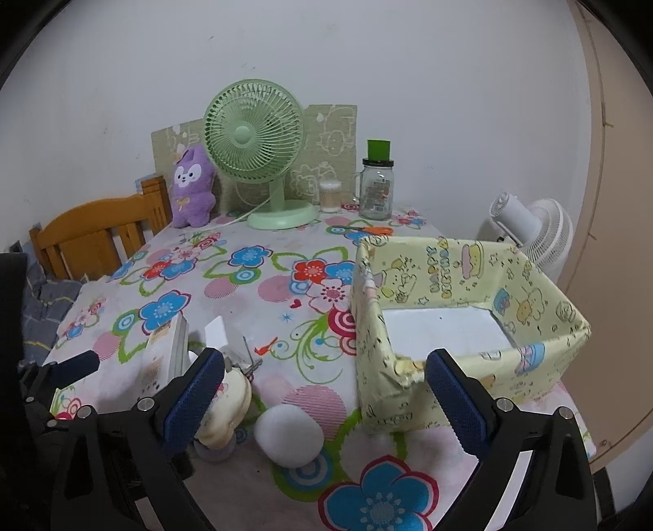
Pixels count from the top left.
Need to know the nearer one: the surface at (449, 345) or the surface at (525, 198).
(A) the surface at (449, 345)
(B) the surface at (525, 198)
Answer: A
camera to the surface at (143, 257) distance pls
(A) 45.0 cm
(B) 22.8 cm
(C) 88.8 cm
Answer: A
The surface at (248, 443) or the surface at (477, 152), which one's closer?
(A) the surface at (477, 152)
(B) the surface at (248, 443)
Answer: B
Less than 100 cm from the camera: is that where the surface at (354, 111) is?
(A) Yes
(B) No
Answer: A
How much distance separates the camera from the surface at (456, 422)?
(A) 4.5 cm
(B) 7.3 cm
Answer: B
